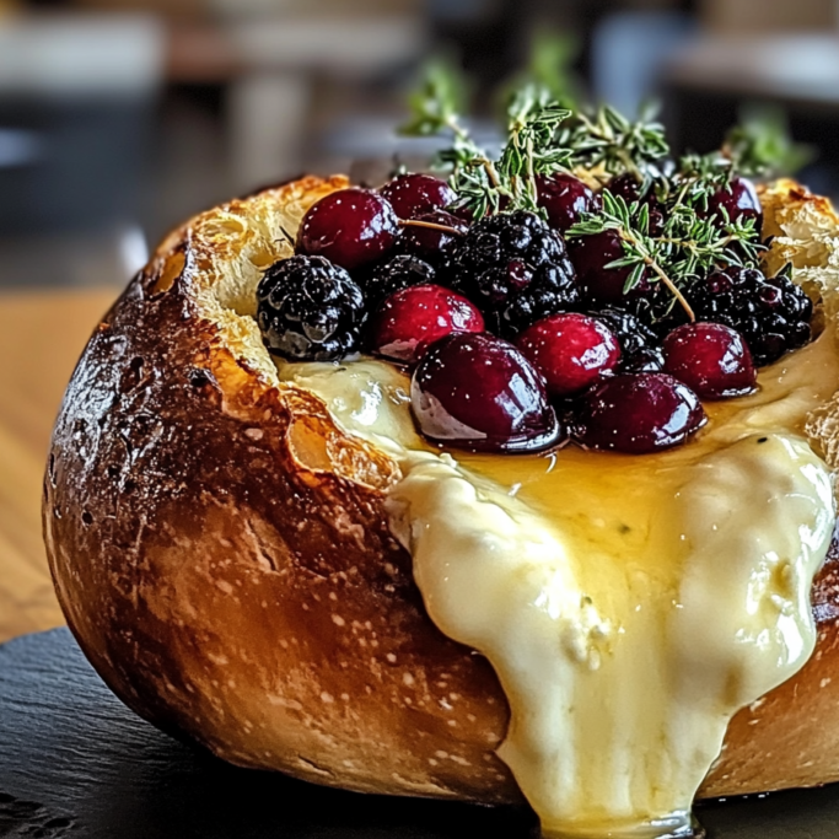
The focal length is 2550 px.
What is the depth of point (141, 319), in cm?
38.5
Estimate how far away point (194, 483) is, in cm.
35.9
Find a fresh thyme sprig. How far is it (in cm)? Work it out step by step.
Pixel: (673, 243)
Edge pixels: (570, 227), (756, 253)
Size in pixels = √((756 − 570)² + (253 − 227)²) = 188 px
Real size ≈ 2.9 cm
Depth = focal length × real size ÷ size in pixels = 2550 × 2.9 ÷ 188 = 39.3 cm
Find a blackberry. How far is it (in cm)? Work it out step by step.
Pixel: (514, 270)
Edge pixels: (463, 240), (574, 306)
Size in pixels = √((574 − 463)² + (306 − 240)²) = 129 px
Real size ≈ 1.9 cm
Depth = focal length × real size ÷ size in pixels = 2550 × 1.9 ÷ 129 = 37.6 cm
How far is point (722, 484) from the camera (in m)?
0.351
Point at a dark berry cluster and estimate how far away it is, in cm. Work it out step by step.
Pixel: (526, 316)
Edge pixels: (265, 278), (805, 343)
Size in pixels = √((805 − 265)² + (343 − 278)²) = 544 px
Real size ≈ 8.0 cm
Depth = focal length × real size ÷ size in pixels = 2550 × 8.0 ÷ 544 = 37.5 cm
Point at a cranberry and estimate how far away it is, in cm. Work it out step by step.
Pixel: (483, 397)
Edge pixels: (417, 366), (561, 433)
Size in pixels = √((561 − 417)² + (433 − 366)²) = 159 px
Real size ≈ 2.3 cm
Depth = focal length × real size ÷ size in pixels = 2550 × 2.3 ÷ 159 = 36.9 cm
